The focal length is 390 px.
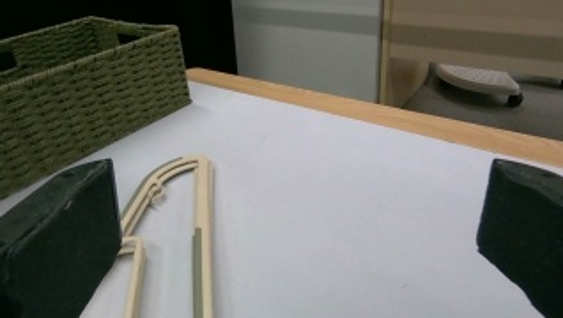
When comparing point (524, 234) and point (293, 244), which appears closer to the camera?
point (524, 234)

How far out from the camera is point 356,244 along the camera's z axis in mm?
330

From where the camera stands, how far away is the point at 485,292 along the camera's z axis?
0.928ft

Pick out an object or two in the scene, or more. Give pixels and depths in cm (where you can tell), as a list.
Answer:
- basket (22, 126): 41.9 cm
- hanger (206, 228)

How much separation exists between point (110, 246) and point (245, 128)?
43.6cm

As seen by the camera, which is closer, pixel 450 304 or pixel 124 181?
pixel 450 304

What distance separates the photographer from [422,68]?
193.4 cm

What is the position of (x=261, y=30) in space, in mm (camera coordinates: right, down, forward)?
(-97, -603, 1786)

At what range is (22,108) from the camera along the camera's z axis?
413mm

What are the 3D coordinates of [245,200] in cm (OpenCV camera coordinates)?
(-3.7, 4.2, 39.3)

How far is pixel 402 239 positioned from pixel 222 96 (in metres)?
0.39

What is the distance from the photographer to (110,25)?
0.64 m

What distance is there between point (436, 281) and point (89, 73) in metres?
0.44

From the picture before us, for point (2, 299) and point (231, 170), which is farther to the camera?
point (231, 170)

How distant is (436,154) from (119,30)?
530 mm

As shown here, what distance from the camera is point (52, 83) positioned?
0.43 meters

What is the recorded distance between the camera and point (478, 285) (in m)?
0.29

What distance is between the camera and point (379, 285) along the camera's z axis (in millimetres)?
295
